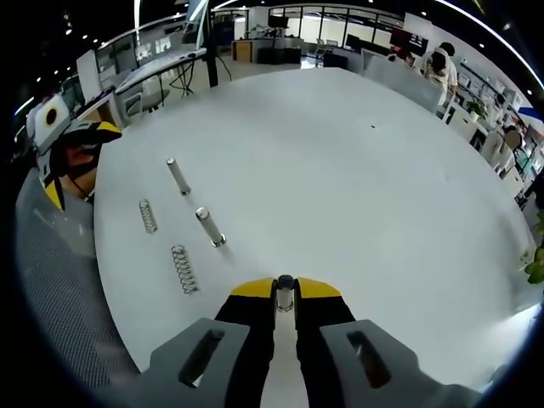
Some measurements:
Question: Is the distance from the camera to point (212, 302) greater than the distance to point (352, 201)?
A. No B. Yes
Answer: A

Question: Is distance camera to point (363, 109) smaller than 280 mm?
A. Yes B. No
Answer: B

Question: quick check: point (279, 134) or point (357, 297) closer to cam?
A. point (357, 297) B. point (279, 134)
Answer: A

Question: How far does point (363, 109) sit from point (279, 134)?
A. 302 mm B. 118 mm C. 189 mm
Answer: A

Question: Ranking point (168, 119) and point (158, 257) by distance from the camera, which comes out farther?
A. point (158, 257) B. point (168, 119)
Answer: B

